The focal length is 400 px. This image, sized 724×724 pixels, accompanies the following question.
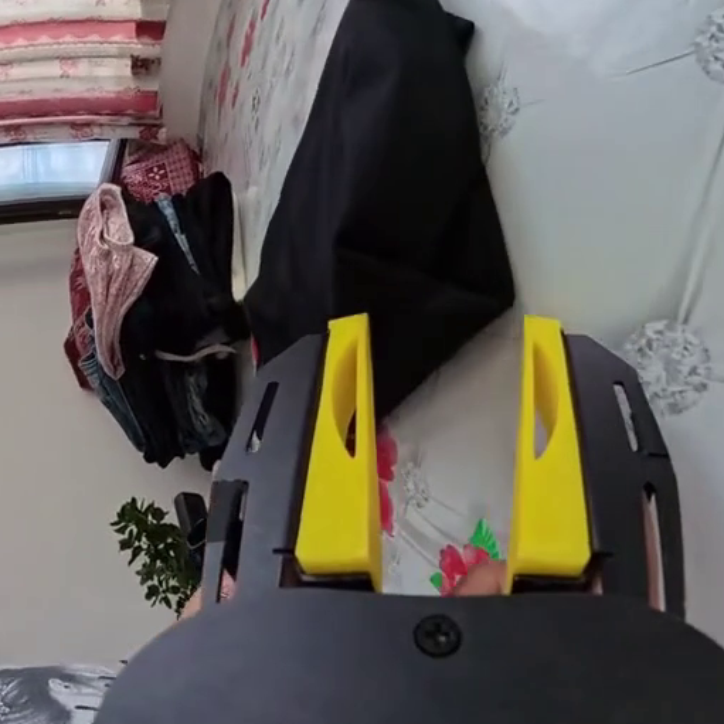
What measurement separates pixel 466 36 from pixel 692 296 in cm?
22.5

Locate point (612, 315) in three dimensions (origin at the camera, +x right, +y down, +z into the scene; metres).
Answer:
(0.114, -0.020, 0.157)

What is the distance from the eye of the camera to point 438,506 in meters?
0.299

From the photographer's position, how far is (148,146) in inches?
75.45

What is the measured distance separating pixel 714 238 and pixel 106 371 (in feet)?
3.793

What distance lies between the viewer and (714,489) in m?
0.118

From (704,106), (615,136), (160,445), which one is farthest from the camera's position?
(160,445)

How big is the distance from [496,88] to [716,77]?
0.439 ft

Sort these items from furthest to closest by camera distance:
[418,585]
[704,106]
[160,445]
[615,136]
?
[160,445]
[418,585]
[615,136]
[704,106]

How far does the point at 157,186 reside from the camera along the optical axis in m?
1.909

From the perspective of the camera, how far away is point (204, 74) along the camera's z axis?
1.703 metres

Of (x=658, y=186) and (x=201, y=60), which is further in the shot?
(x=201, y=60)

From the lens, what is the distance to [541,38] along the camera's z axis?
0.159 m

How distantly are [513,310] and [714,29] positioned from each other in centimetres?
17.6

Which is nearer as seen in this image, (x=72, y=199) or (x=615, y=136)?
(x=615, y=136)

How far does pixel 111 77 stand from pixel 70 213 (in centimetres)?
70.8

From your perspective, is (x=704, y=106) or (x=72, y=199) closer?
(x=704, y=106)

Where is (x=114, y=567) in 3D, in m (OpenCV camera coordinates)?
(-1.239, 1.013, 1.634)

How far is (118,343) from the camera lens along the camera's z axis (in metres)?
0.866

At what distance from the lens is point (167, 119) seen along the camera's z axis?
181.7 centimetres

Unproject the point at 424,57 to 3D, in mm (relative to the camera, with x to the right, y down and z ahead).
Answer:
(32, -182, 193)

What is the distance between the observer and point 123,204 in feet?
2.437

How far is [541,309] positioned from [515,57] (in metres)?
0.153
